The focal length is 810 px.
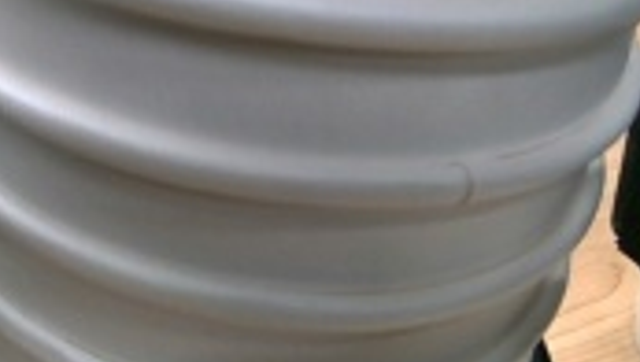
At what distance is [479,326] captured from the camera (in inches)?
3.00

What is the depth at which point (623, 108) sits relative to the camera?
0.073m

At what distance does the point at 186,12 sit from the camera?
0.166ft

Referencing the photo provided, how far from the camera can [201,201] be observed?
0.198 feet

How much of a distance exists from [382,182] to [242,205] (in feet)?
0.034

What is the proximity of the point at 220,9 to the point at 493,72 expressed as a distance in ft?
0.067

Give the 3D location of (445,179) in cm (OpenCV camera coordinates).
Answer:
(0.9, 0.0, 6.1)

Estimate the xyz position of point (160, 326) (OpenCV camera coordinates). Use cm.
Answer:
(-1.3, 1.2, 6.8)

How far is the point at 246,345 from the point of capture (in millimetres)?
68

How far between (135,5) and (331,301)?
29 mm

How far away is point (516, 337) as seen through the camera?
83 millimetres

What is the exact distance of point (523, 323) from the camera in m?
0.083

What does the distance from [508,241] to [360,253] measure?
14 mm

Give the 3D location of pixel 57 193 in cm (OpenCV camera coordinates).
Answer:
(-2.1, 0.1, 6.3)

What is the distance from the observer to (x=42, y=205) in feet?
0.210

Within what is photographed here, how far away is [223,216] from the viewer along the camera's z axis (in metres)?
0.061
